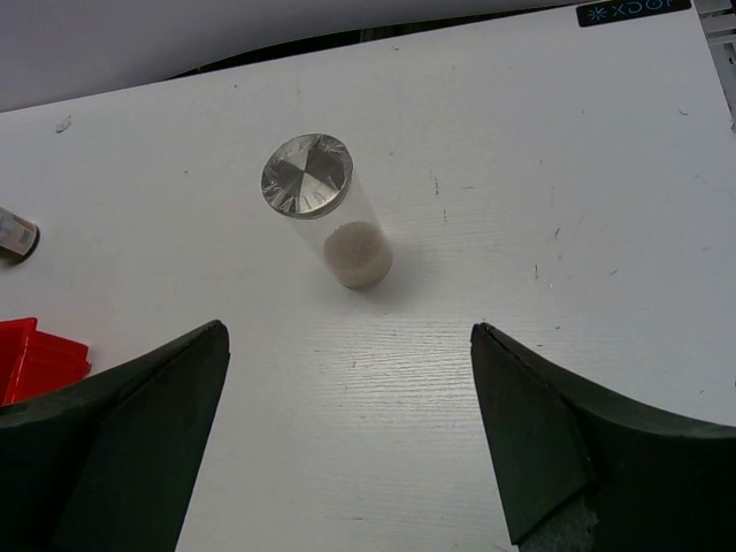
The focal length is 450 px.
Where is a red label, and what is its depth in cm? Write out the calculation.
Location: (13, 236)
Opposite edges: (20, 217), (20, 261)
Apparent size = 261 - 217 = 44 px
Actual size: about 5.8 cm
Depth = focal length * actual size / apparent size = 450 * 5.8 / 44 = 59.3 cm
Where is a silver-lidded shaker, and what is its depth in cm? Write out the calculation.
Location: (346, 236)
Opposite edges: (303, 237), (360, 185)
Apparent size = sqrt((360 - 303)^2 + (237 - 185)^2) = 77 px
Actual size: about 5.8 cm
Depth = focal length * actual size / apparent size = 450 * 5.8 / 77 = 33.9 cm
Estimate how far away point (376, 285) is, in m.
0.442
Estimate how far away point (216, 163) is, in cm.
55.6
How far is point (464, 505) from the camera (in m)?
0.353
